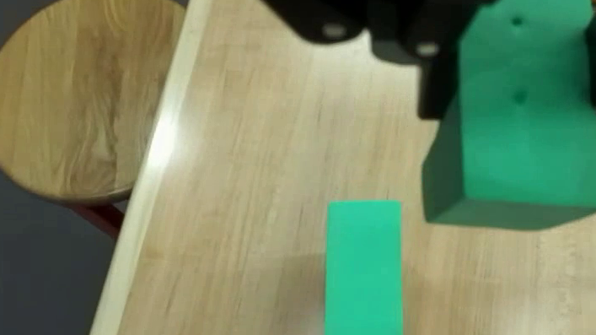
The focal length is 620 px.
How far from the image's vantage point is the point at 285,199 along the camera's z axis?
34.8 centimetres

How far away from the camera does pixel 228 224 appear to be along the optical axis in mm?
349

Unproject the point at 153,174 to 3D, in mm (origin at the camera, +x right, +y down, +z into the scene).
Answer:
(-80, 4, 363)

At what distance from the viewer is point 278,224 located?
346 millimetres

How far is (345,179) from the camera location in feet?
1.138

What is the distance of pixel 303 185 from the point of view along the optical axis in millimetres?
349

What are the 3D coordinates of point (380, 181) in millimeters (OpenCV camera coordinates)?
(47, 8, 344)

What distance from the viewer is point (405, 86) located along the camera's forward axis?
14.04 inches

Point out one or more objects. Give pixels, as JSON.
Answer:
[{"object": "small green notched foam-looking block", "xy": [532, 155]}, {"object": "green foam-looking arch", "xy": [365, 332]}]

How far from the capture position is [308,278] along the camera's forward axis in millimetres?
335

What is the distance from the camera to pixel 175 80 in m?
0.375
